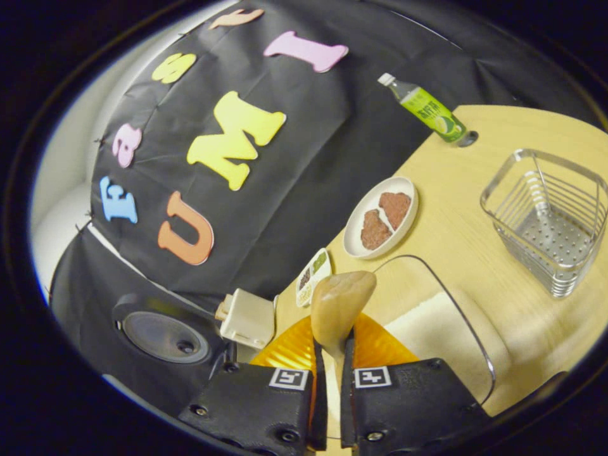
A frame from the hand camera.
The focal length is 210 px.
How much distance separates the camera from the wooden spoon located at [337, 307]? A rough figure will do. 4 in.
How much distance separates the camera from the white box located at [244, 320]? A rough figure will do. 21 in.
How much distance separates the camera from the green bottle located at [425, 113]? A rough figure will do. 11 in.
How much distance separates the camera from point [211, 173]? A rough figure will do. 28 in.
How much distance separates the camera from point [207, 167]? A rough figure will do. 28 in.
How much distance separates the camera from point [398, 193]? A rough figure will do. 16 in.
